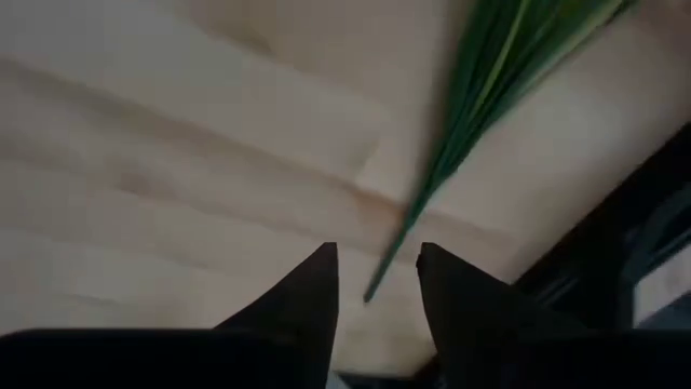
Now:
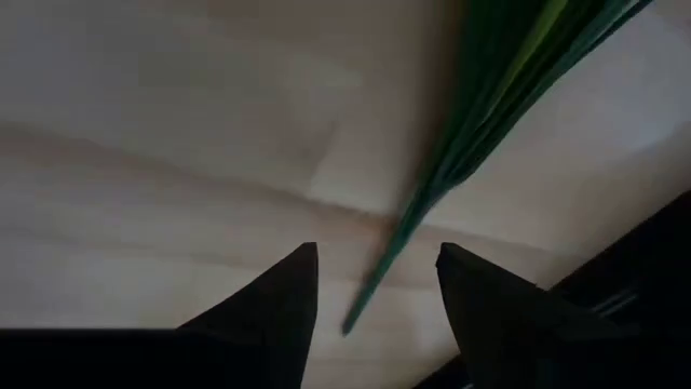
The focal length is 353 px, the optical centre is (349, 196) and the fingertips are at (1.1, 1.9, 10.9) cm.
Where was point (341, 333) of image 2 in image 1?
[363, 303]
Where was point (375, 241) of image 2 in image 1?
[393, 223]
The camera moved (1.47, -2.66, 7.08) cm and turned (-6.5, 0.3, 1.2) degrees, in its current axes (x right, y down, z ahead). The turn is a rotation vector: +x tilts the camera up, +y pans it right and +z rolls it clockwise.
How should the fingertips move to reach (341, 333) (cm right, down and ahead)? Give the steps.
Match in image 1: (363, 303)
Lens distortion: small
Corrected for the turn = (363, 303) rotated by (6.5, -0.3, -1.2) degrees = (363, 260)
Disparity in y = 260 − 333 = -73 px
Pixels from centre = 260 − 196 = 64 px
Depth = (focal length × move down − pixels from centre × move ahead) / disparity = (353 × (-2.66) − 64 × 7.08) / (-73) = (-938.98 − 453.12) / (-73) = -1392.1 / (-73) = 19.1 cm
Right of the camera = (x − centre x) × depth / focal length = (341 − 349) × 19.1 / 353 = -0.4 cm
Down from the camera = (y − centre y) × depth / focal length = (333 − 196) × 19.1 / 353 = 7.4 cm
From the fingertips = (right, down, depth) − fingertips = (-0.4, 7.4, 19.1) − (1.1, 1.9, 10.9) = (-1.5, 5.5, 8.2) cm
Between the fingers? no
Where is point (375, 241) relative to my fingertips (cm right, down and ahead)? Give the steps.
Match in image 1: (393, 223)
Lens distortion: small
Corrected for the turn = (393, 223) rotated by (6.5, -0.3, -1.2) degrees = (391, 182)
Disparity in y = 182 − 241 = -59 px
Pixels from centre = 182 − 196 = -14 px
Depth = (focal length × move down − pixels from centre × move ahead) / disparity = (353 × (-2.66) − (-14) × 7.08) / (-59) = (-938.98 − (-99.12)) / (-59) = -839.86 / (-59) = 14.2 cm
Right of the camera = (x − centre x) × depth / focal length = (375 − 349) × 14.2 / 353 = 1.0 cm
Down from the camera = (y − centre y) × depth / focal length = (241 − 196) × 14.2 / 353 = 1.8 cm
From the fingertips = (right, down, depth) − fingertips = (1.0, 1.8, 14.2) − (1.1, 1.9, 10.9) = (-0.1, -0.1, 3.3) cm
Between the fingers? no
